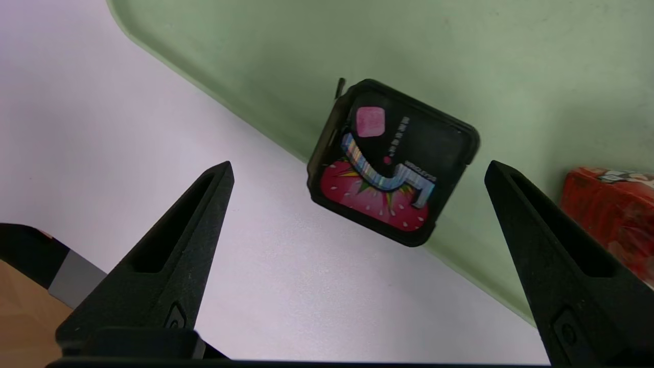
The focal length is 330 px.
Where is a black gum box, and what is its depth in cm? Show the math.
Pixel: (396, 150)
Endpoints: (322, 131), (451, 191)
Size in the image = sqrt((451 - 322)**2 + (191 - 131)**2) = 142 px
Real size ~ 4.3 cm
Depth = focal length * real size / size in the image = 330 * 4.3 / 142 = 10.0 cm
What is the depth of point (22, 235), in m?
0.344
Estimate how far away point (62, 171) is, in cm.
20.4
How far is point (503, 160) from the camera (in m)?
0.171
